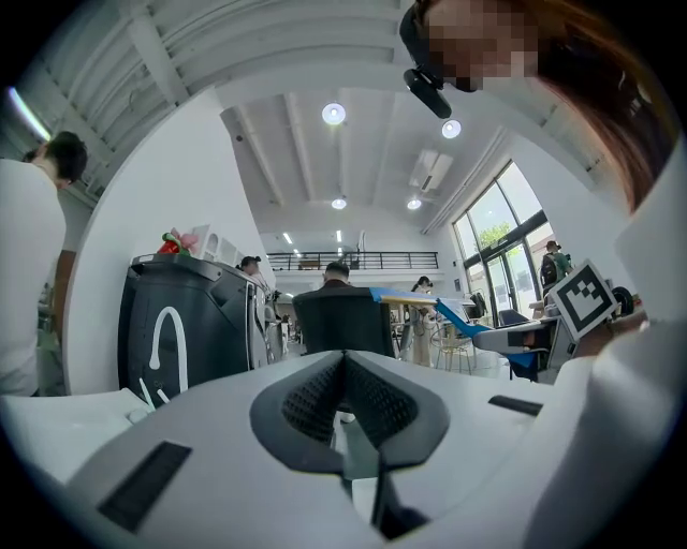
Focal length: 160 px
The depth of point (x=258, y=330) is 2.9 ft.
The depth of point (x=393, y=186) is 20.7 ft.
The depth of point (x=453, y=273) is 19.8 ft.
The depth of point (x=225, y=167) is 7.0 ft.
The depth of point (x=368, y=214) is 24.2 ft.
